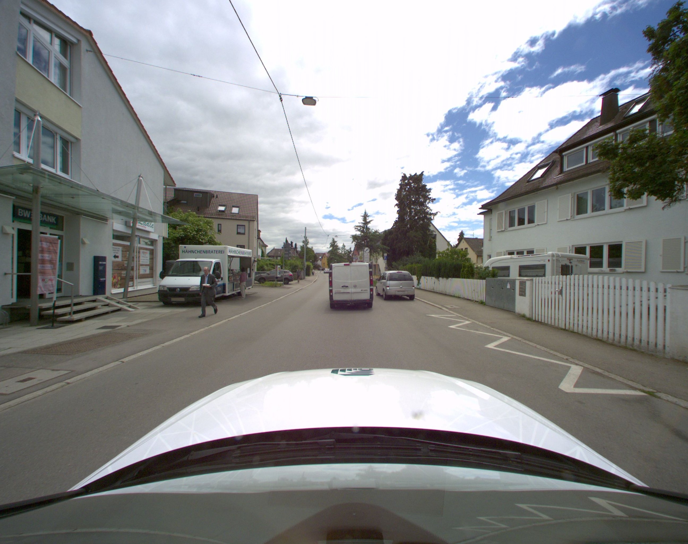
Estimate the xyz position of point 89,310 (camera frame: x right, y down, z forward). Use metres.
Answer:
(-8.49, 1.28, 8.43)

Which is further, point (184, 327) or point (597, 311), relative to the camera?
point (184, 327)

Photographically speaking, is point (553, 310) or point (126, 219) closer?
point (553, 310)

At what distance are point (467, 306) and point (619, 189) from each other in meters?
6.75

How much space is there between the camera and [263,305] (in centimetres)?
1233

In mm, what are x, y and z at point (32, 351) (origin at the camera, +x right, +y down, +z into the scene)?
(-6000, 1508, 4877)

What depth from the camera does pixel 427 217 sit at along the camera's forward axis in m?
33.2

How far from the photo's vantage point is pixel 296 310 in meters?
10.7

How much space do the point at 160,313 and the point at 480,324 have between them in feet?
34.5

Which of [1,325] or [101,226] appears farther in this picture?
[101,226]

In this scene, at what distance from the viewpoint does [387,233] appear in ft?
116

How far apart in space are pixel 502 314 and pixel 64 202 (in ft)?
52.6

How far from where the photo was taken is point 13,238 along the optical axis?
275 inches

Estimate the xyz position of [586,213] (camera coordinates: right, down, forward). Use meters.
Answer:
(12.74, -2.98, 13.79)

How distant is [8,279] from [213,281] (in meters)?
4.83

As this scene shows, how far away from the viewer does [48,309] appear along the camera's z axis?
23.6 feet

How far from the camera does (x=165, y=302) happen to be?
1039 cm

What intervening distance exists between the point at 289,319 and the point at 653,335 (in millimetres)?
8653

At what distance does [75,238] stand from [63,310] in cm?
348

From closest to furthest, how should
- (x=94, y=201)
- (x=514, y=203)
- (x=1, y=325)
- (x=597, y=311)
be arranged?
(x=597, y=311) → (x=1, y=325) → (x=94, y=201) → (x=514, y=203)

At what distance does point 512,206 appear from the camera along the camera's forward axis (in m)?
18.1

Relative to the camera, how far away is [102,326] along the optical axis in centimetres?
715

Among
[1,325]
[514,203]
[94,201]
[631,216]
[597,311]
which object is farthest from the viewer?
[514,203]
